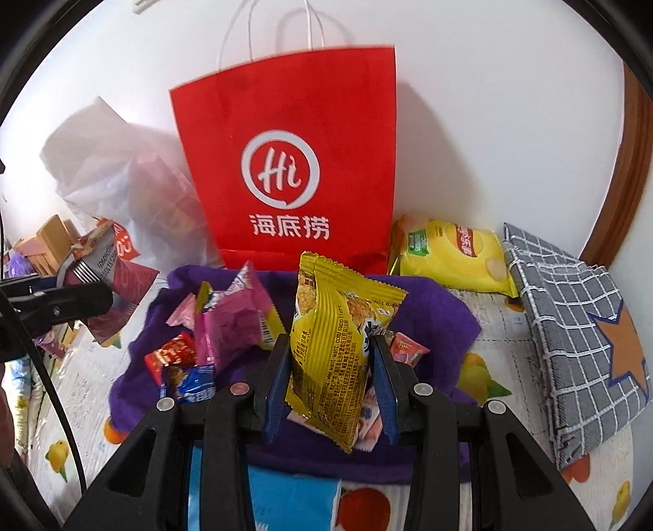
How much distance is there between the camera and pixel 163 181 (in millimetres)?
270

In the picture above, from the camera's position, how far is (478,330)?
23.5cm

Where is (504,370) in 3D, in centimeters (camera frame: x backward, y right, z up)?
(-21.2, 18.7, -10.0)

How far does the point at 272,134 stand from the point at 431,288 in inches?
9.09

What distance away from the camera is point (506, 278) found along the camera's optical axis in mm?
282

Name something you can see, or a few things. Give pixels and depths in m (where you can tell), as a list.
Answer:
- grey checked pouch (579, 339)
- purple towel (432, 314): 0.251 m
- yellow snack packet (334, 339): 0.097 m
- yellow chip bag (449, 253): 0.297 m
- blue tissue pack (285, 502)

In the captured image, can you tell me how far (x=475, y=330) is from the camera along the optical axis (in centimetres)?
23.6

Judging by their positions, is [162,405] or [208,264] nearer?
[162,405]

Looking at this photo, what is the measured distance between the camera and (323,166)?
218 mm

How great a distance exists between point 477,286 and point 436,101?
247mm

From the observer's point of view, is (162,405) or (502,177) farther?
(502,177)

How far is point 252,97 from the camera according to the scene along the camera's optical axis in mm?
177

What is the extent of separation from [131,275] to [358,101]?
20.7cm

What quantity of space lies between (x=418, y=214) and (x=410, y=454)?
1.040 ft

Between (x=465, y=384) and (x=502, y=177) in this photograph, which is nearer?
(x=465, y=384)

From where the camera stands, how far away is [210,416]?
2.39 inches

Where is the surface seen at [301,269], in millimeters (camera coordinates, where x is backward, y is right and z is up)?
(-99, -12, 3)

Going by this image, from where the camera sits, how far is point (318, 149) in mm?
207
